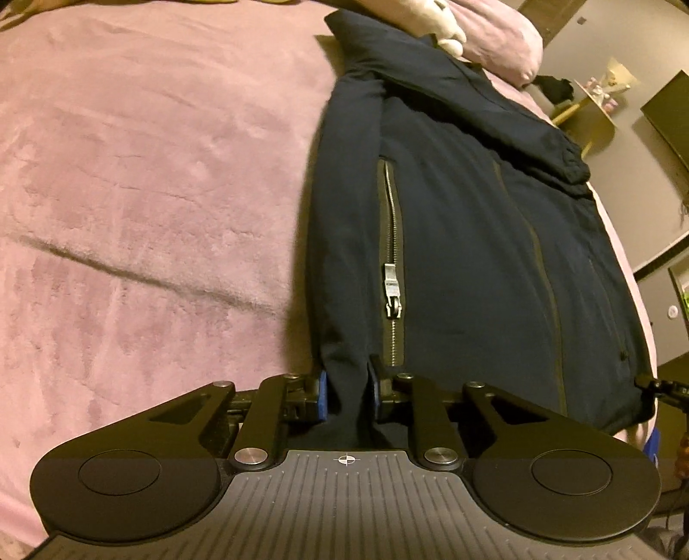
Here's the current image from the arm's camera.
- Compute the depth of the bed near 150,172 in camera coordinates. I need it in millimeters. Leave out the unit.
= 178
- Tell me the distance between the camera and the spot at pixel 218,130. I need it in millimeters. Leave out the unit.
= 222
- Give the depth of the spot at pixel 175,362 relative to the camera. I need it in millimeters. Leave out the unit.
= 138
- If you measured from the camera, would the spot at pixel 600,181 or the spot at pixel 124,249 be closer?
= spot at pixel 124,249
- I'd like the distance from the camera to the spot at pixel 134,234. I need it in millimeters. Leave out the unit.
= 155
- How far away from the viewer does the spot at pixel 340,374 sit? I need it in millimeters. Leave out the unit.
= 136
- How far would I have to move to get from the bed near 150,172 to the spot at pixel 340,374 in a straight line? I need it in millimeters. Leave out the unit.
= 177
- How far away does the spot at pixel 420,230 sit from the point where this was shot? I need it in millimeters. Leave out the unit.
= 215
